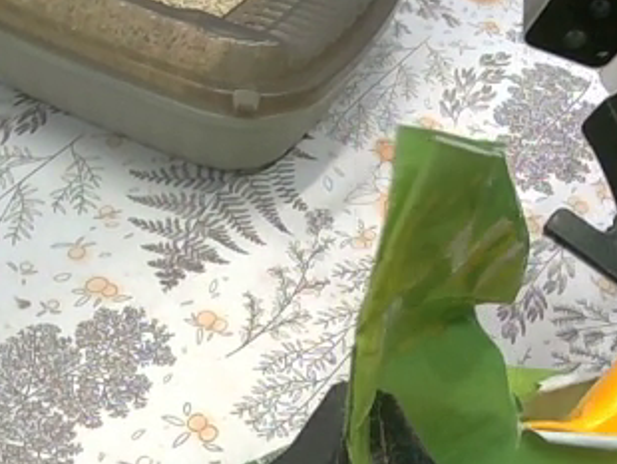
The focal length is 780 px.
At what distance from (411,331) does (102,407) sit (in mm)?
259

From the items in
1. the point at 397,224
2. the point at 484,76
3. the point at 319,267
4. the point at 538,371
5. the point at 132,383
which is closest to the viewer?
the point at 397,224

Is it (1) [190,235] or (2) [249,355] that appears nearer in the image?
(2) [249,355]

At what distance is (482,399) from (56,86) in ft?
1.201

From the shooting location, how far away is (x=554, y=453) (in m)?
0.196

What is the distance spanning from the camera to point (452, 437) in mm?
176

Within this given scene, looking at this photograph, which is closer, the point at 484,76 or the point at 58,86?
the point at 58,86

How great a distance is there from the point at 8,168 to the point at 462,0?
1.288ft

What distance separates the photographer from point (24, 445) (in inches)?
14.02

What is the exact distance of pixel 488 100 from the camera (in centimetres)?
58.1

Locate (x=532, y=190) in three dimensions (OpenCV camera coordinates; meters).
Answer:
(0.152, -0.028, 0.524)

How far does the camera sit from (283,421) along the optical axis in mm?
383

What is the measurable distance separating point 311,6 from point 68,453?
28.3 cm

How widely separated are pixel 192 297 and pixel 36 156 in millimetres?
132

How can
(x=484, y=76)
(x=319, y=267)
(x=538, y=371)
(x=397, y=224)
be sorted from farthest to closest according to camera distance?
(x=484, y=76), (x=319, y=267), (x=538, y=371), (x=397, y=224)

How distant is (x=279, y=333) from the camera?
417 mm

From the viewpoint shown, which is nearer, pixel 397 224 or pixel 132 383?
pixel 397 224

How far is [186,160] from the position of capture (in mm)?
482

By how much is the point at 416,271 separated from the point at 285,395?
279 millimetres

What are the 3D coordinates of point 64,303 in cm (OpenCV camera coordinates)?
(-12.4, 3.8, 40.9)

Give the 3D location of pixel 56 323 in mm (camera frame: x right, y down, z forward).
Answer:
(-126, 47, 401)

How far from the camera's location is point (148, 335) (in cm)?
40.4

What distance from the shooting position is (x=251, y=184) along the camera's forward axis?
48.6 centimetres
